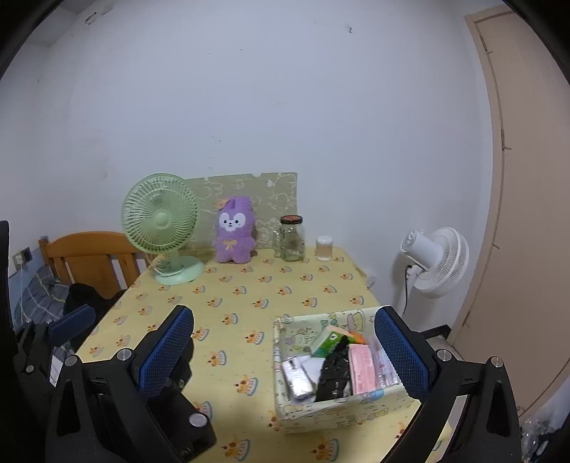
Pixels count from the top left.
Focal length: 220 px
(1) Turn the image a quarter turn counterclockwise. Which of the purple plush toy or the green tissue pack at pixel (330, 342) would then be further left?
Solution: The purple plush toy
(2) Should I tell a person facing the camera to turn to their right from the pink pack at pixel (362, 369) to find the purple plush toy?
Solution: Yes
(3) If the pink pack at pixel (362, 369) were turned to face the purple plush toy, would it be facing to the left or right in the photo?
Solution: Left
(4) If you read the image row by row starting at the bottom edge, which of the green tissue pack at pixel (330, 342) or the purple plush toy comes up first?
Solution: The green tissue pack
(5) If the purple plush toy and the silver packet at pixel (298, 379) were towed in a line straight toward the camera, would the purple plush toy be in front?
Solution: No
